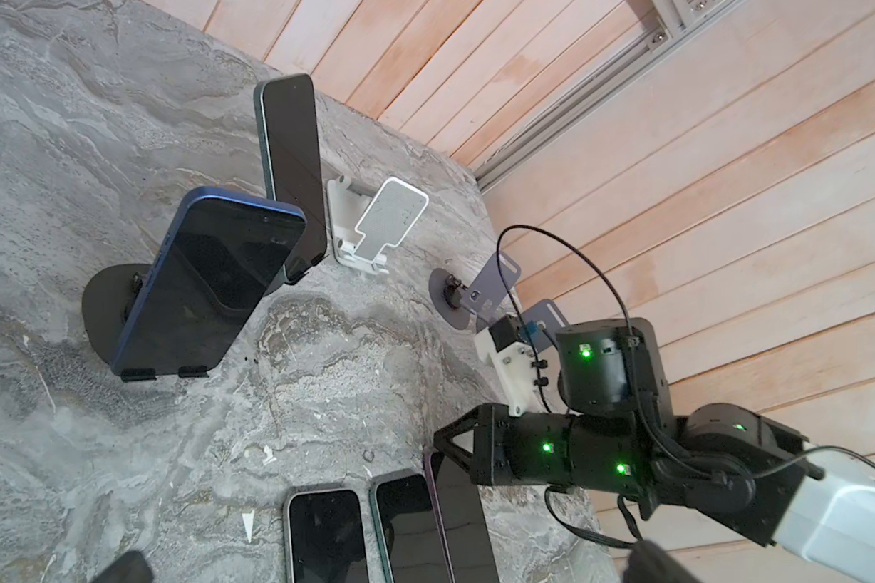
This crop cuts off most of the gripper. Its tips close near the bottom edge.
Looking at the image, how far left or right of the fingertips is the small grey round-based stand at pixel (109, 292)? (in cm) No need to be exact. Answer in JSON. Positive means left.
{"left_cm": 20}
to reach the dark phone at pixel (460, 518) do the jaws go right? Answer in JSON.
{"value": true}
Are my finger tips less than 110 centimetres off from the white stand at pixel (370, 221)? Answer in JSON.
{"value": true}
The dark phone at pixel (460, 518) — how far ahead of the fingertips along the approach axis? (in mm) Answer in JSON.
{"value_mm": 282}
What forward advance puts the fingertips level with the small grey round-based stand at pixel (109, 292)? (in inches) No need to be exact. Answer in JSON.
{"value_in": 10}
